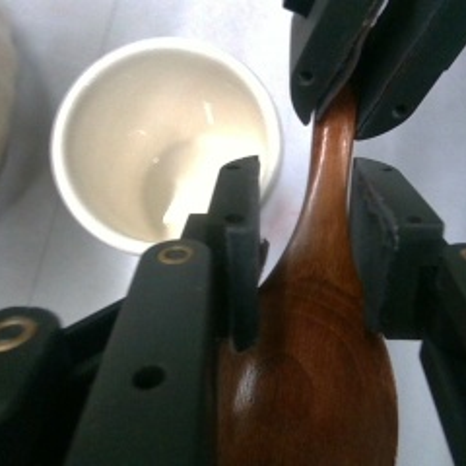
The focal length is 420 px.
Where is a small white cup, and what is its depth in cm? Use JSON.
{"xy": [167, 111], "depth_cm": 13.9}
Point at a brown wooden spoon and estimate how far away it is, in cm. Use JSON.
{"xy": [305, 385], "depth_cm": 8.2}
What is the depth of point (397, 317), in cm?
8.1
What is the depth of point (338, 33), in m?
0.08
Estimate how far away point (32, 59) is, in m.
0.19
